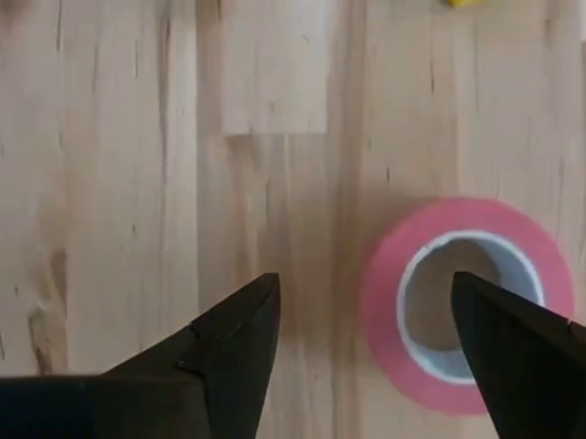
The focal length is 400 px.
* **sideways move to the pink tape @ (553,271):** Right by 5 centimetres
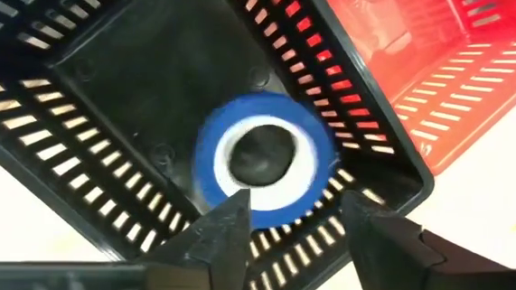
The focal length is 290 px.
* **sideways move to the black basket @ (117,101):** Left by 8 centimetres
